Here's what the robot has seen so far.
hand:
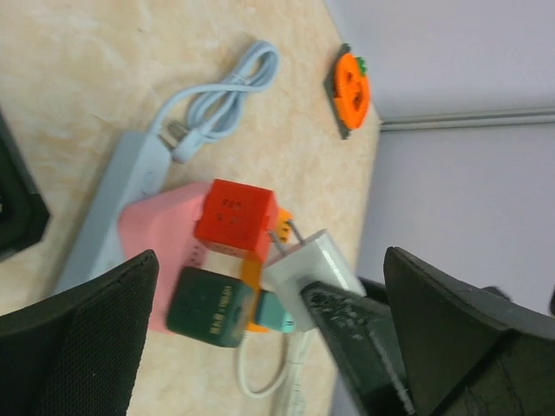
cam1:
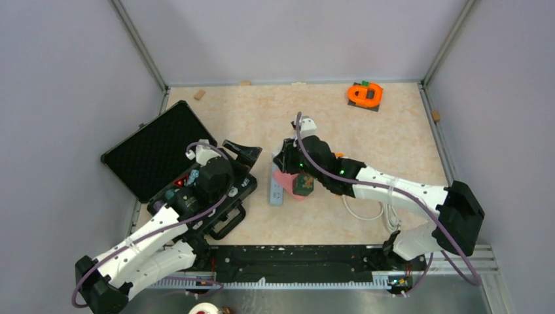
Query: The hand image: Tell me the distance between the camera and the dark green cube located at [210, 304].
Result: ~310 mm
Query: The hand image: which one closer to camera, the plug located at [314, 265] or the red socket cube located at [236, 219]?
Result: the plug
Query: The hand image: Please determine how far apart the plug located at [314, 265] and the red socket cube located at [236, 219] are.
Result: ~146 mm
